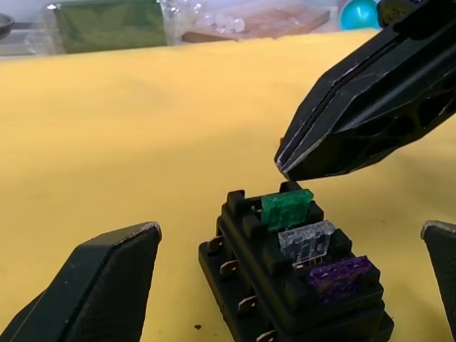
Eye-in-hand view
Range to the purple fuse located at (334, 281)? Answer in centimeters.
About 10.9 cm
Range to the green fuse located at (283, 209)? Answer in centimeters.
About 12.8 cm
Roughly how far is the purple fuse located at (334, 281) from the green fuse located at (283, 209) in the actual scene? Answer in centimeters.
About 3.0 cm
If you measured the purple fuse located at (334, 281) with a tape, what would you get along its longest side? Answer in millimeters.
About 17 mm
